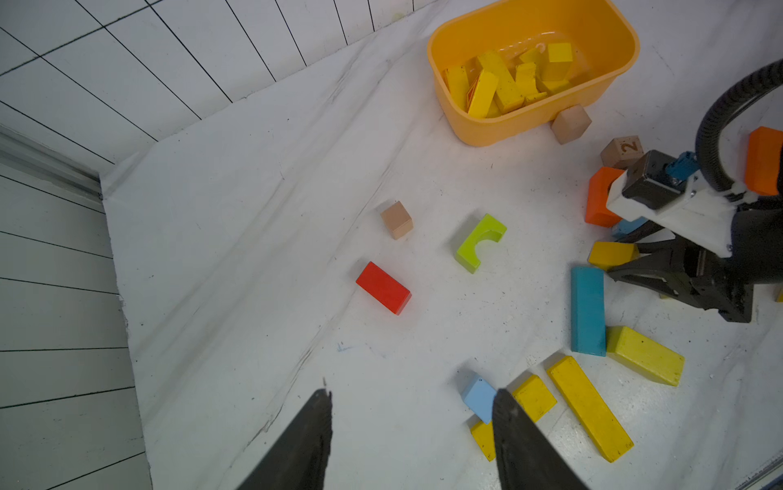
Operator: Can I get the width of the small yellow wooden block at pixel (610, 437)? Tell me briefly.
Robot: It's about 3.1 cm across.
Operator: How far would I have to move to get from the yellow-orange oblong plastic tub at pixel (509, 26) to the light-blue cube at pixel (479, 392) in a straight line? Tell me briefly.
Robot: Straight line: 45.8 cm.
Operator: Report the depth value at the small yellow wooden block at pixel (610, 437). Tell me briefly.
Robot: 27.0 cm or so.
